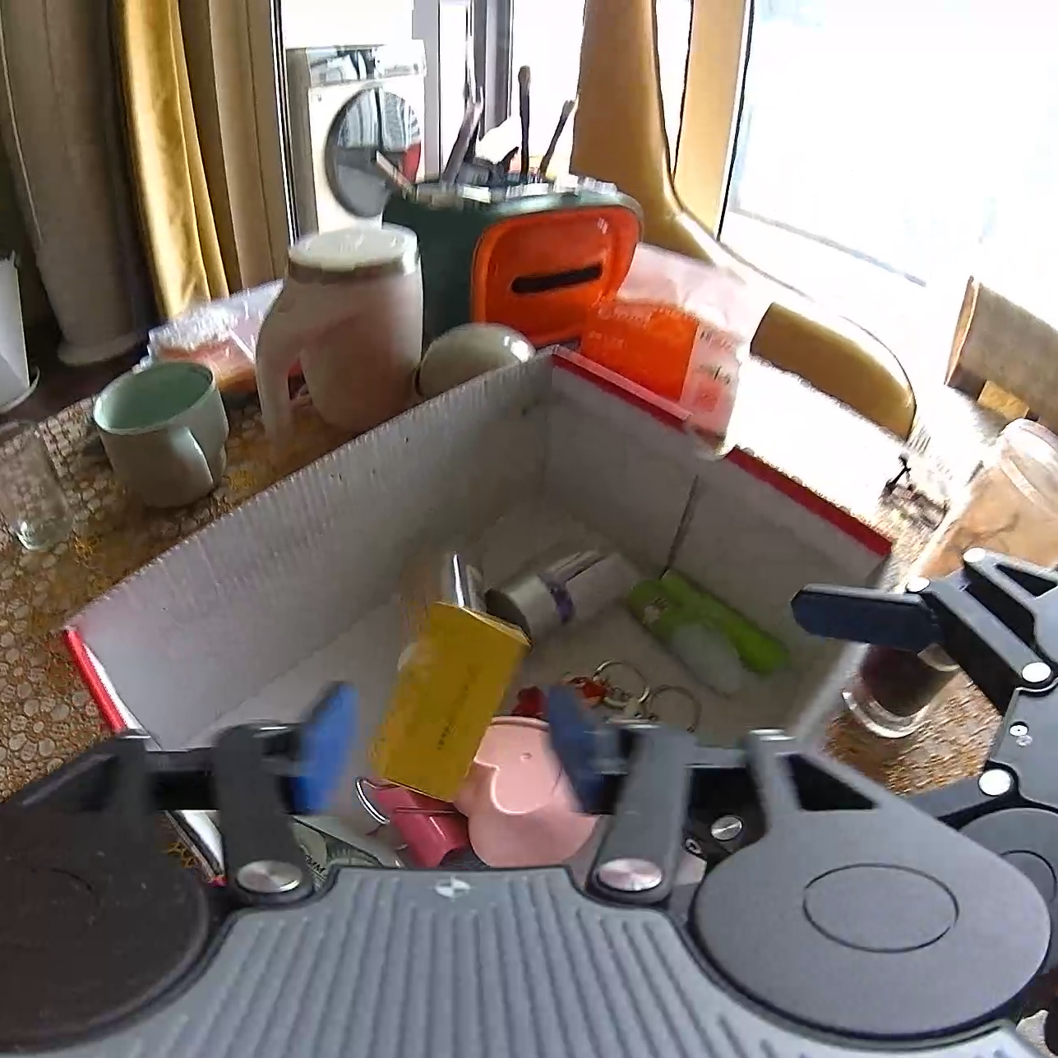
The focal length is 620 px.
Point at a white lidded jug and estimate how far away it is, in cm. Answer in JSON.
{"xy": [347, 330], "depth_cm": 36.6}
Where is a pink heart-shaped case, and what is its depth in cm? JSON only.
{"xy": [524, 810], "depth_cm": 20.4}
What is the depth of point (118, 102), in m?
1.018
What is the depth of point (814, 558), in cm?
24.7
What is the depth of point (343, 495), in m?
0.262
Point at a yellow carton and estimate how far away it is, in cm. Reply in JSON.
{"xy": [450, 712], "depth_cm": 22.0}
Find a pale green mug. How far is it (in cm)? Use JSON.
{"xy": [162, 432], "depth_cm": 32.7}
